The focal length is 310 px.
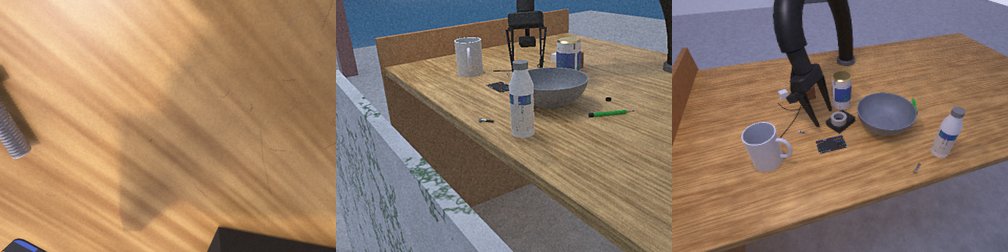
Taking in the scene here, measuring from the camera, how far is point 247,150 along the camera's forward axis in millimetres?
98

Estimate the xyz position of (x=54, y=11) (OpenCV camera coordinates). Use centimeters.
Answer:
(-2.8, -2.9, 8.1)

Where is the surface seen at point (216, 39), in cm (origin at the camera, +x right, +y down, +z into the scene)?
(1.3, -2.3, 8.1)

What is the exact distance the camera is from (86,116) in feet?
0.31

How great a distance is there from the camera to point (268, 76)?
8.5 cm

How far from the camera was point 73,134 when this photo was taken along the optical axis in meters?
0.10

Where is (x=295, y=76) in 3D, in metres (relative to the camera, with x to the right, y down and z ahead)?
(0.036, -0.014, 0.085)

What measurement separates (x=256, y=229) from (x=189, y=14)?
8.3 centimetres

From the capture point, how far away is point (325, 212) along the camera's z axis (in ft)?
0.36

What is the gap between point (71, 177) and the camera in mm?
107

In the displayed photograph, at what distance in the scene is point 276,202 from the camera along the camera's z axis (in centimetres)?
10.8

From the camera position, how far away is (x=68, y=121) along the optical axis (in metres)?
0.10

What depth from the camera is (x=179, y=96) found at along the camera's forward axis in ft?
0.29
